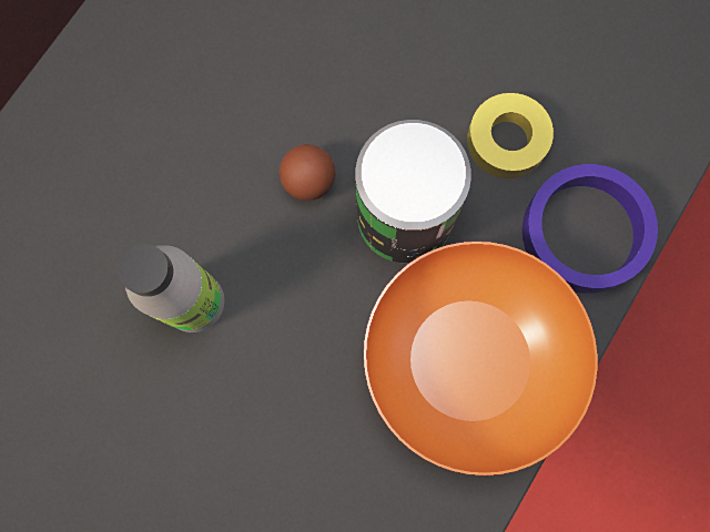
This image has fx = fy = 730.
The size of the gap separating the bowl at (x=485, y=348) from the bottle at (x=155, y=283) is 4 in.
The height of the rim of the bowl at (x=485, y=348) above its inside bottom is 2 in.
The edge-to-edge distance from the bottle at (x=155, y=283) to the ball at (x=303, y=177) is 3 in.
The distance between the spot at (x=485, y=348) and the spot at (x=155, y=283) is 10 in.
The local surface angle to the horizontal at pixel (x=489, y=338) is 0 degrees.
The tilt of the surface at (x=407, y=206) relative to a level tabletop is 0 degrees.
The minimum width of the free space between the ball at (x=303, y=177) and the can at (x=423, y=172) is 1 in.
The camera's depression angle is 78 degrees.
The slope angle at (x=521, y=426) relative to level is 37 degrees.
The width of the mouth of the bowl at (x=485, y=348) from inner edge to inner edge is 6 in.
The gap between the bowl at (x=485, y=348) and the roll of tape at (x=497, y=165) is 3 in.
